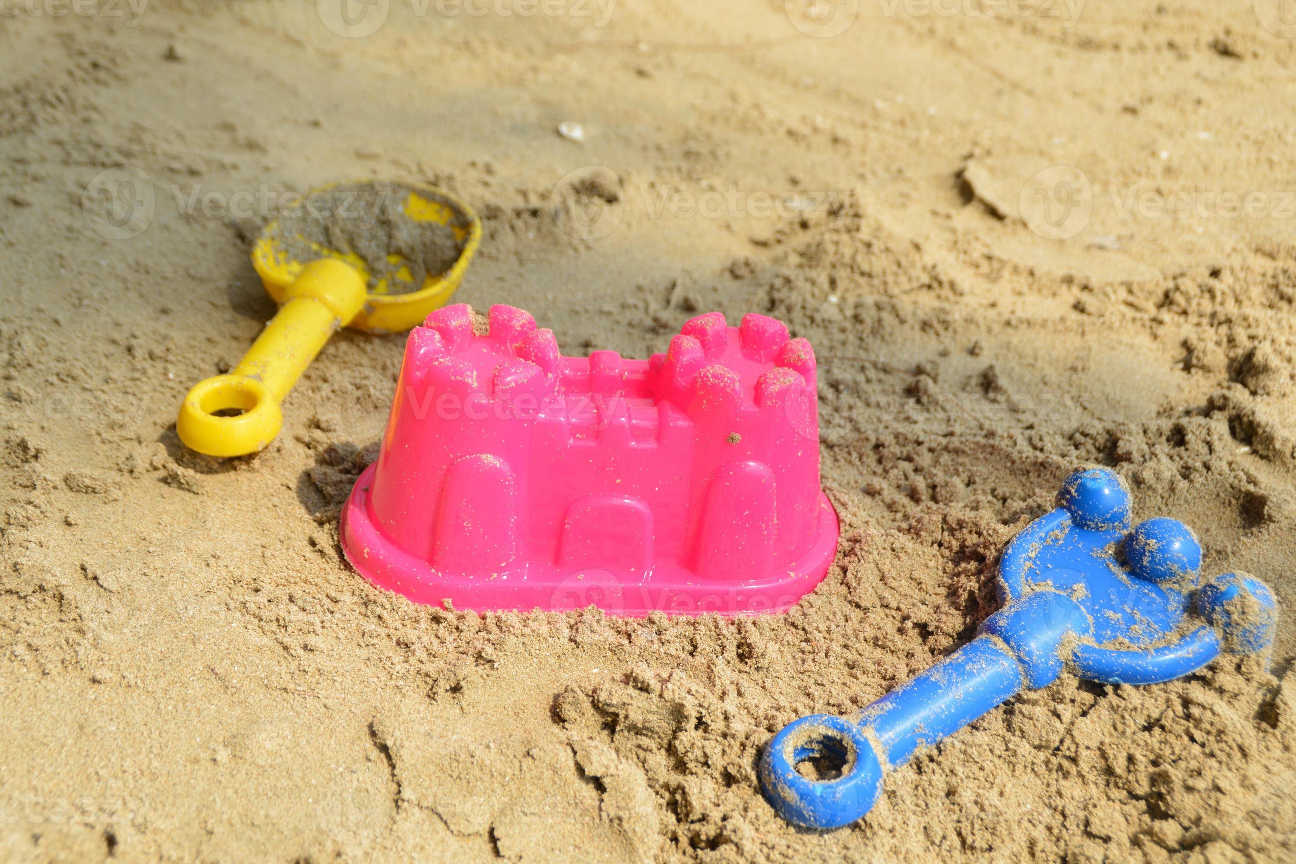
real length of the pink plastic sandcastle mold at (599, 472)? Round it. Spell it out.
Eleven centimetres
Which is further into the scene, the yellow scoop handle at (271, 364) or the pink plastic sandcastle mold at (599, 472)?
The yellow scoop handle
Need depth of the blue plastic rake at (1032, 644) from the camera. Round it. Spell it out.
Thirty-three centimetres
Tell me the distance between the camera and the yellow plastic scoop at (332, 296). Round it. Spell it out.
Forty-two centimetres
